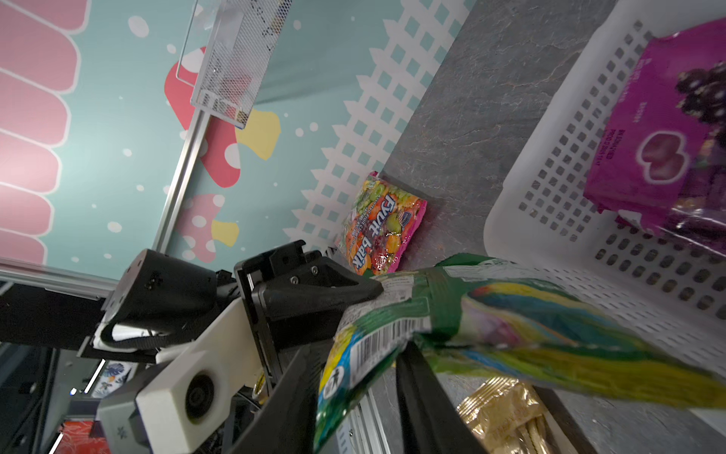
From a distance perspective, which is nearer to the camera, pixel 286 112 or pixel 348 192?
pixel 286 112

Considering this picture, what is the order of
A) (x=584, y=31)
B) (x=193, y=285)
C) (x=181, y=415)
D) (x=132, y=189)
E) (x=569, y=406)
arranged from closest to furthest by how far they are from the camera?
(x=181, y=415) → (x=193, y=285) → (x=569, y=406) → (x=584, y=31) → (x=132, y=189)

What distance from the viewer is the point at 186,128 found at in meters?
0.556

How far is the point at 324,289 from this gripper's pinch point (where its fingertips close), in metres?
0.075

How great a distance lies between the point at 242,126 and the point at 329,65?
0.258m

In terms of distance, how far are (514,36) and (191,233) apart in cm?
80.3

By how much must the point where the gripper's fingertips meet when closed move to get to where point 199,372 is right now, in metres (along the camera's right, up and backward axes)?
(-0.081, -0.021, -0.034)

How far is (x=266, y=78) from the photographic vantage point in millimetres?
554

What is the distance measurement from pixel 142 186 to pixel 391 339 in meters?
0.718

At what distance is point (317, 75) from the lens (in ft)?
1.905

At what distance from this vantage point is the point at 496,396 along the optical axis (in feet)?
0.883

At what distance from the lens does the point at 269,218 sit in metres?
0.701

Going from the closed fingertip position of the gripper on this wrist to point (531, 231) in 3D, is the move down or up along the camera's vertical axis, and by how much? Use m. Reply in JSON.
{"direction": "up", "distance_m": 0.041}

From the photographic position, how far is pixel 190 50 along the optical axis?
0.498 meters

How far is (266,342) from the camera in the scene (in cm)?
17.6

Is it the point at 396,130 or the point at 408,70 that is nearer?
the point at 408,70

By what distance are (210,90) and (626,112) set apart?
0.512 m

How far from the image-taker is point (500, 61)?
43.9cm

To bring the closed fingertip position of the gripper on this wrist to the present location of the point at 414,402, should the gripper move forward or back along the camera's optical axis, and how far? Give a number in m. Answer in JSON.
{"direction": "back", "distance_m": 0.026}

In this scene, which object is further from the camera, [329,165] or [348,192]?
[348,192]

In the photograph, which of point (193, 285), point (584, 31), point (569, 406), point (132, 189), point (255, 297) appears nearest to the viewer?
point (255, 297)

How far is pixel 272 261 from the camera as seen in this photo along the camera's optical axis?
0.197m

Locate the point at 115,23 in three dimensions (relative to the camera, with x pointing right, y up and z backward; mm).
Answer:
(-440, 334, -460)

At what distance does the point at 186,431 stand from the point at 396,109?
0.682 metres

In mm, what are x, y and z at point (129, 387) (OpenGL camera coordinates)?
(-110, -75, -122)

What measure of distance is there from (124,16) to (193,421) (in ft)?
2.130

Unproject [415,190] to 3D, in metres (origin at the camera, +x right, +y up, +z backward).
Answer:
(0.120, 0.058, -0.526)
